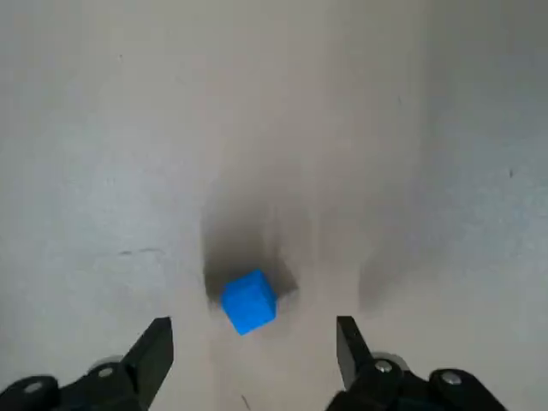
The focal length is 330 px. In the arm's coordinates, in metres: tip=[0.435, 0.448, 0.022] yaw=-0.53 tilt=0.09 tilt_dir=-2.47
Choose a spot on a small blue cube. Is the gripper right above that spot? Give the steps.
Small blue cube: at (248, 299)
Going straight down, the gripper lands at: (256, 323)
Gap right in the picture ≈ -0.003 m
Gap up in the picture ≈ 0.012 m
Picture right, in the arm's axes = (cos(yaw), sin(yaw)) = (cos(-0.53), sin(-0.53)) = (0.863, -0.506)
Picture up, in the arm's axes = (-sin(yaw), cos(yaw)) = (0.506, 0.863)
Move = gap right · picture right + gap up · picture up = -0.003 · (0.863, -0.506) + 0.012 · (0.506, 0.863) = (0.003, 0.012) m
New position = tip + move = (0.435, 0.448) + (0.003, 0.012) = (0.438, 0.460) m
Length of the move = √(0.003² + 0.012²) = 0.012 m
Lined up (within 0.02 m)? 0.012 < 0.02, so yes
